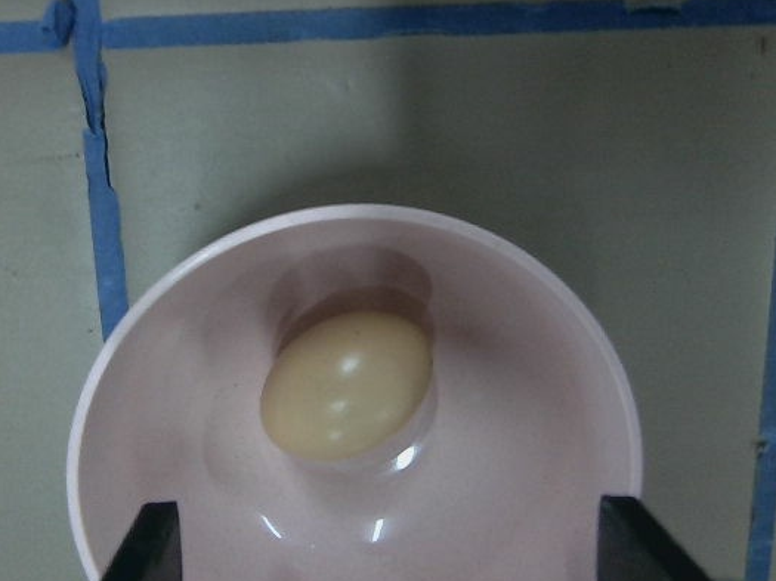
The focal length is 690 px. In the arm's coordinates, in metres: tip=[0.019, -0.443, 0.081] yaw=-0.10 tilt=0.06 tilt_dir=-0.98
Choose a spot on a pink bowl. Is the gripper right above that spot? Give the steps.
Pink bowl: at (466, 521)
Where the gripper would land: (366, 434)
Offset right in the picture ≈ 0.033 m
Offset up in the picture ≈ -0.034 m
Picture right, in the arm's axes = (cos(yaw), sin(yaw)) = (cos(-0.10), sin(-0.10)) = (0.995, -0.100)
Picture up, in the arm's axes = (-sin(yaw), cos(yaw)) = (0.100, 0.995)
Move = offset right × picture right + offset up × picture up = 0.033 × (0.995, -0.100) + (-0.034) × (0.100, 0.995) = (0.029, -0.037) m
Target = tip + move = (0.019, -0.443) + (0.029, -0.037) = (0.048, -0.480) m
Distance to move = √(0.029² + (-0.037)²) = 0.047 m
Lined up (within 0.02 m)? 0.047 ≥ 0.02, so no
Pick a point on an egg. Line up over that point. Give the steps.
Egg: at (348, 383)
Where the gripper would land: (366, 434)
Offset right in the picture ≈ -0.006 m
Offset up in the picture ≈ 0.017 m
Picture right, in the arm's axes = (cos(yaw), sin(yaw)) = (cos(-0.10), sin(-0.10)) = (0.995, -0.100)
Picture up, in the arm's axes = (-sin(yaw), cos(yaw)) = (0.100, 0.995)
Move = offset right × picture right + offset up × picture up = -0.006 × (0.995, -0.100) + 0.017 × (0.100, 0.995) = (-0.004, 0.018) m
Target = tip + move = (0.019, -0.443) + (-0.004, 0.018) = (0.015, -0.425) m
Distance to move = √((-0.004)² + 0.018²) = 0.018 m
Lined up to begin with (within 0.02 m)? 0.018 < 0.02, so yes
